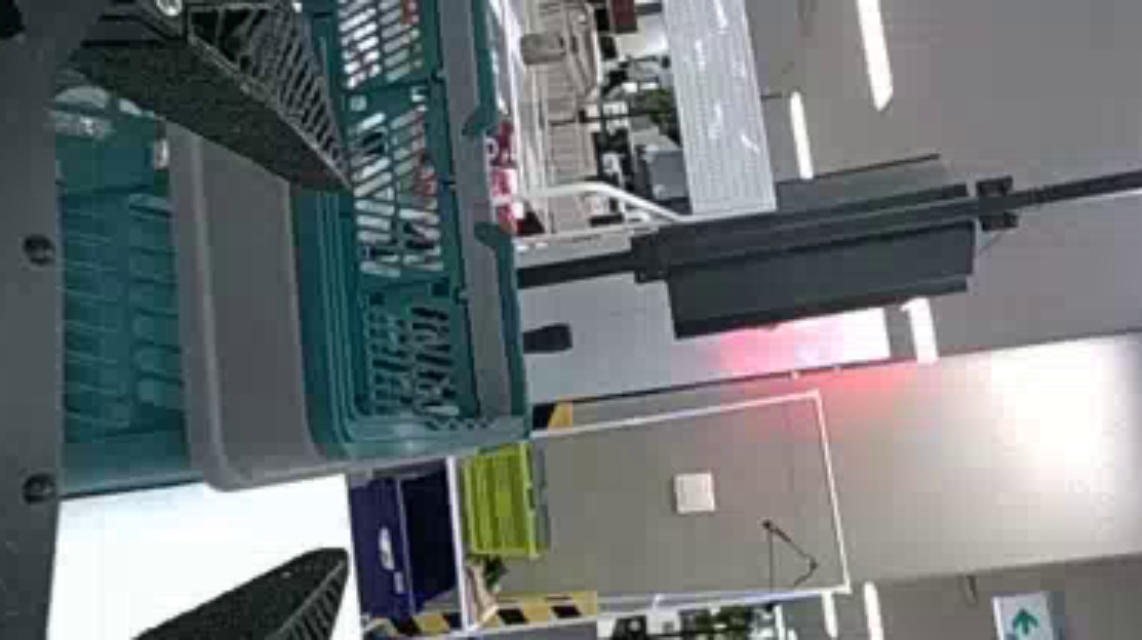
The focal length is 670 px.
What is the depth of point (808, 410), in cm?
219.3
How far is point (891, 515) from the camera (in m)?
2.142
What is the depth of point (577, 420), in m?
2.302
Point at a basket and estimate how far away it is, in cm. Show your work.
Pixel: (121, 364)
Endpoints: (95, 100), (128, 486)
Size in pixels = sqrt((128 - 95)^2 + (486 - 100)^2) = 387 px
Real size ≈ 16.0 cm
Depth = focal length * real size / size in pixels = 670 * 16.0 / 387 = 27.7 cm
